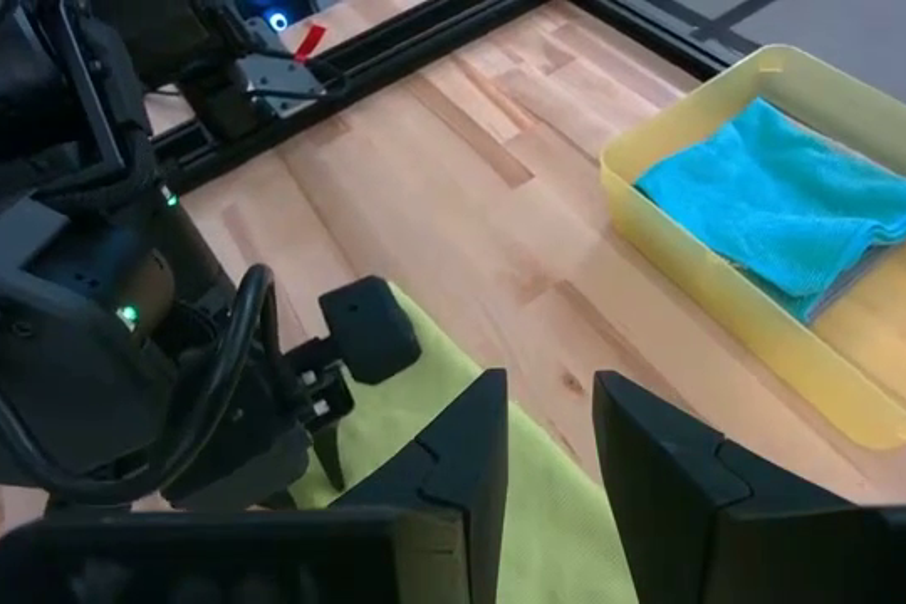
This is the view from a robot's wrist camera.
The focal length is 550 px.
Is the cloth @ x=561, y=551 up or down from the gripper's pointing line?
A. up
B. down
B. down
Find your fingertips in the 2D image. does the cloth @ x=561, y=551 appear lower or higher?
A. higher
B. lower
B. lower
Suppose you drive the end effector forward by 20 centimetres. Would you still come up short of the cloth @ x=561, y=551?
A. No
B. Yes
A. No
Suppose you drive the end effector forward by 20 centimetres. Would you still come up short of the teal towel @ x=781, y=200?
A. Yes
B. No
A. Yes
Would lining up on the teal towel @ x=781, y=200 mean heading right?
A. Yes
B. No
A. Yes
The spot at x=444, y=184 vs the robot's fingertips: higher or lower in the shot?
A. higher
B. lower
A. higher
